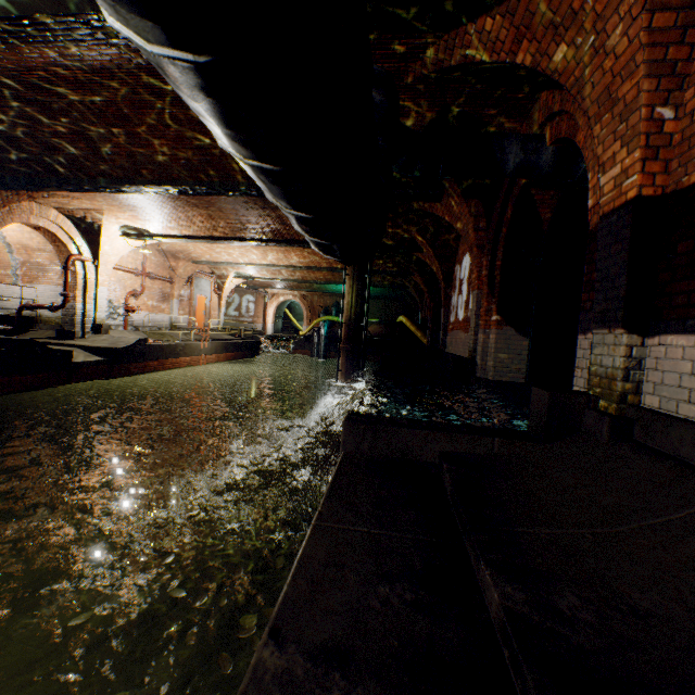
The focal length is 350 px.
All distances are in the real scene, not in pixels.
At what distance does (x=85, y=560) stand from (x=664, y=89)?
43.3 ft

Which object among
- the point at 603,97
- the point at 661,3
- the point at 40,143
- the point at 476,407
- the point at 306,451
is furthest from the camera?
the point at 306,451

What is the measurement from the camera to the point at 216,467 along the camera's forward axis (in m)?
15.3

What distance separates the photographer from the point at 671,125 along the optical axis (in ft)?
8.36

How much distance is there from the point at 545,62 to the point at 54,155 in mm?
9828

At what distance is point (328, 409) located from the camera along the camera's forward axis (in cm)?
2822

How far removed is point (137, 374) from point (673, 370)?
1587 cm

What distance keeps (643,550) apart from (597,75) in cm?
357

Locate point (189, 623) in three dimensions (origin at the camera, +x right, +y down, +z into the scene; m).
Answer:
(-3.37, 5.90, 7.42)

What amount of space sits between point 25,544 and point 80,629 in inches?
131

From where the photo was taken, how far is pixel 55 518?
9.89m

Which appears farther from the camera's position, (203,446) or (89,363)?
(203,446)

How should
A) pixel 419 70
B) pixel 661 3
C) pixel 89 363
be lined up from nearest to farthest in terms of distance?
pixel 661 3 < pixel 419 70 < pixel 89 363

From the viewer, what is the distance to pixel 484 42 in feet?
12.6

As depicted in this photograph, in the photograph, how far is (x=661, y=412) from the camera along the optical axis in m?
2.48

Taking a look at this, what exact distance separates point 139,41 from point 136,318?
18.8m

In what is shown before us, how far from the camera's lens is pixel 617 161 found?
9.32 feet

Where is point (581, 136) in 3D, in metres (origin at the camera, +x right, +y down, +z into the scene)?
(2.69, -2.43, 4.00)

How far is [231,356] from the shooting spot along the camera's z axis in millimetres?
22266

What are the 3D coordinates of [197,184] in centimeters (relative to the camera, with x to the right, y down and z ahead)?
(-358, -389, 828)

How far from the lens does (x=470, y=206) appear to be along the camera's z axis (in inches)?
280

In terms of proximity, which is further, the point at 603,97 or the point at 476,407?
the point at 476,407

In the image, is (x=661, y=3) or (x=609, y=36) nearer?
(x=661, y=3)
